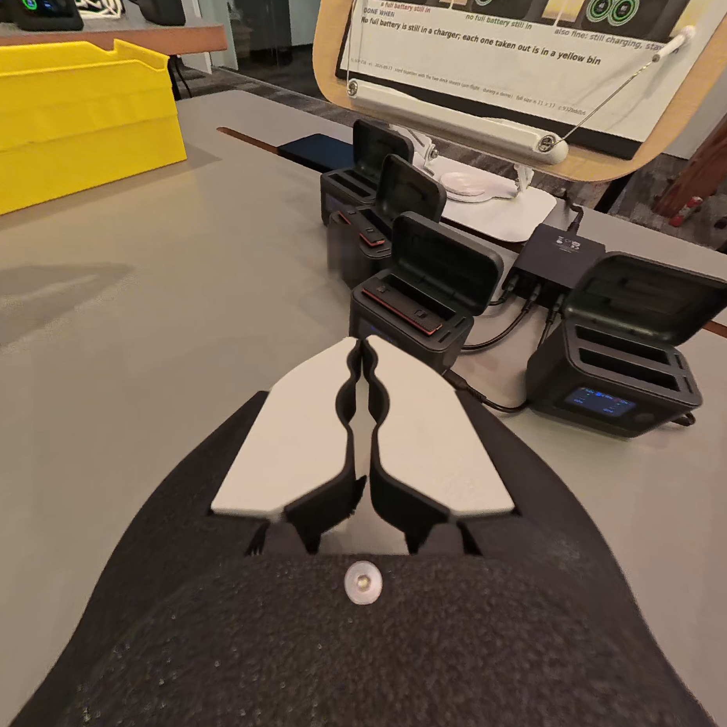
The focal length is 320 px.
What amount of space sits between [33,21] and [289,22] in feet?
14.955

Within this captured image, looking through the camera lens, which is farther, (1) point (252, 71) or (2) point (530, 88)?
(1) point (252, 71)

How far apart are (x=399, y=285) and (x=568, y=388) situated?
0.125 m

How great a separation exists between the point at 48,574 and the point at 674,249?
0.607m

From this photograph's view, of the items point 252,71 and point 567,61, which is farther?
point 252,71

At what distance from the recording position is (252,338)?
0.242 metres

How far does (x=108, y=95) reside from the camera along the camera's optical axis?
323 mm

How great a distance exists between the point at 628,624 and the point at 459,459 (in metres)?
0.036

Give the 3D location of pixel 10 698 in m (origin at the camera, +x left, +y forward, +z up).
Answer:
(0.137, 0.122, -0.130)

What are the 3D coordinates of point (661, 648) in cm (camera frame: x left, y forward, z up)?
(-13.7, 14.7, -13.1)

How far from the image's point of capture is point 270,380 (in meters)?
0.221

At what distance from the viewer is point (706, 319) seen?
0.620 feet

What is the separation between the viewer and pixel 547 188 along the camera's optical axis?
2101mm

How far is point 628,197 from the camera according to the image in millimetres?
2106

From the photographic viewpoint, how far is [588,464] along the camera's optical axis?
0.200 meters

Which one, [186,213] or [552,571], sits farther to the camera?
[186,213]

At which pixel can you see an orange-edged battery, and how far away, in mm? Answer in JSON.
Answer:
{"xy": [402, 310], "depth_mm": 194}

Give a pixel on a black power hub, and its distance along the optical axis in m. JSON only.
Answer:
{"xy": [557, 253], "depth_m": 0.300}

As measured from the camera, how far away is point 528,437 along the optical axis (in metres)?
0.209
